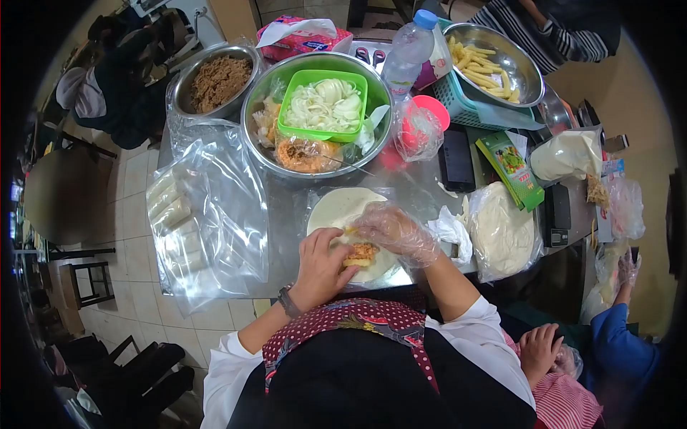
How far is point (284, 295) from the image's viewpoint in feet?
1.104

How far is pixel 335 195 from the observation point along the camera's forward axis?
0.395m

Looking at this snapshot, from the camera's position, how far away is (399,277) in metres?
0.392

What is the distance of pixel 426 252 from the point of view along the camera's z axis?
1.033 ft

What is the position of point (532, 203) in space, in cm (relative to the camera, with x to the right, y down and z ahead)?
(41.0, -4.5, 35.9)

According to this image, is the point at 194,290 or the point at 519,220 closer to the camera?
the point at 194,290

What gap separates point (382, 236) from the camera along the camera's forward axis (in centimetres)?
33.4

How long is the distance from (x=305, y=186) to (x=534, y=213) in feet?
1.838

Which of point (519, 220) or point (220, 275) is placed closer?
point (220, 275)

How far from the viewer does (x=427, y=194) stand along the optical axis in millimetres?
411

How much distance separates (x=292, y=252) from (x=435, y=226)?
0.271 m

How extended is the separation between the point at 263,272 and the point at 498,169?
20.83 inches

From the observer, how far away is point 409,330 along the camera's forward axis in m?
0.240

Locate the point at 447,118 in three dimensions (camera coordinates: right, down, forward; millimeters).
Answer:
(168, -178, 314)

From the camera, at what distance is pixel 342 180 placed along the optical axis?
15.53 inches

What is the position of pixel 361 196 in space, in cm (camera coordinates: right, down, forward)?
(2.6, -5.0, 39.7)

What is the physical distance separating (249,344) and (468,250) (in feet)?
1.418

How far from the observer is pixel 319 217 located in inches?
15.36

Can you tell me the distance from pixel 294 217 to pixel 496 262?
424 millimetres

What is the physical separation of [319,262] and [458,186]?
31.5 cm
